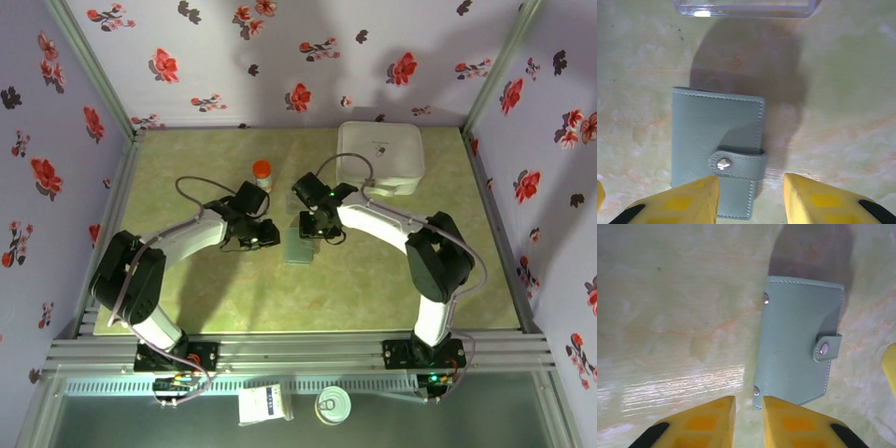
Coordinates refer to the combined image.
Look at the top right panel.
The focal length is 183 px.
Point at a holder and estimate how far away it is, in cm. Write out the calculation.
Location: (716, 135)
Edges: (671, 150), (766, 156)
Apparent size = √((766 − 671)² + (156 − 150)²) = 95 px
Actual size ≈ 7.6 cm
Distance from the camera = focal length × actual size / apparent size = 183 × 7.6 / 95 = 14.6 cm
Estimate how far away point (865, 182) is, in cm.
14.6
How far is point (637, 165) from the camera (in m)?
0.18
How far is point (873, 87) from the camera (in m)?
0.13
